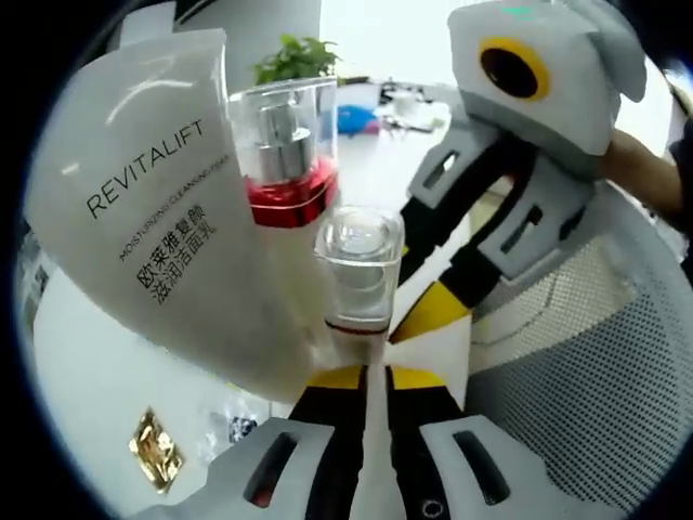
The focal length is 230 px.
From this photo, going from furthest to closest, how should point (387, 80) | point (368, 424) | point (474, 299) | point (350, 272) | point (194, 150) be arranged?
point (387, 80) → point (368, 424) → point (474, 299) → point (350, 272) → point (194, 150)

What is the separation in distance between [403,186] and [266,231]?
0.29 m

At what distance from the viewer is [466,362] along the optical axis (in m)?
0.16

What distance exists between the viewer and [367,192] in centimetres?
31.2

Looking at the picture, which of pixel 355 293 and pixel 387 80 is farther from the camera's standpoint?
pixel 387 80

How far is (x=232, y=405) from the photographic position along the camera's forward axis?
0.12m

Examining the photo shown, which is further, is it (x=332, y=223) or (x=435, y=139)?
(x=435, y=139)

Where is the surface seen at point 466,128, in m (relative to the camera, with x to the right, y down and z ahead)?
(0.051, -0.072, 0.096)

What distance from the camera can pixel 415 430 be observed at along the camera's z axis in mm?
56

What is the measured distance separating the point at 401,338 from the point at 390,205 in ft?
0.70

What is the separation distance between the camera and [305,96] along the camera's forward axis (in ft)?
0.18

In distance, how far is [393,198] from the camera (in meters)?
0.30

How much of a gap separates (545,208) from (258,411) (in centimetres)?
20.5

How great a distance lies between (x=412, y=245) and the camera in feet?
0.38

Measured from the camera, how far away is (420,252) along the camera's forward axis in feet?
0.40

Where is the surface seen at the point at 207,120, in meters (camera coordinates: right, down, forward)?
(-0.037, -0.033, 0.034)

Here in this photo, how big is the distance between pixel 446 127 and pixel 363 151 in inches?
16.12

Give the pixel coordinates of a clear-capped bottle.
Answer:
[358, 271]
